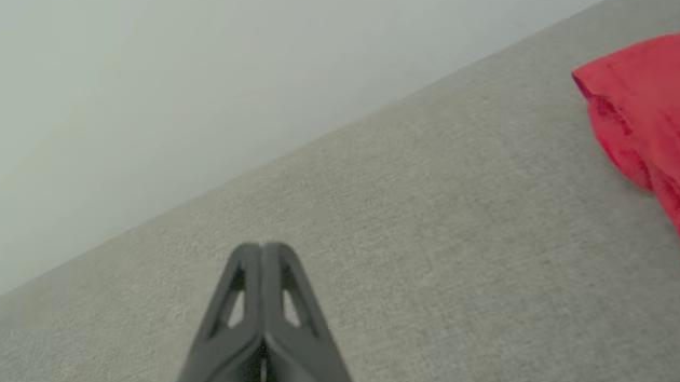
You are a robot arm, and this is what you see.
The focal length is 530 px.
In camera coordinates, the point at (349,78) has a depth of 0.651 m.
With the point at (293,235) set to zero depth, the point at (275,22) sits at 0.267 m.
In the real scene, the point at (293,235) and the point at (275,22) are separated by 0.350 m, point to point.
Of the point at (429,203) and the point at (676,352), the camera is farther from the point at (429,203).
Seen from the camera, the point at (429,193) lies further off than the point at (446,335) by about 0.087 m.
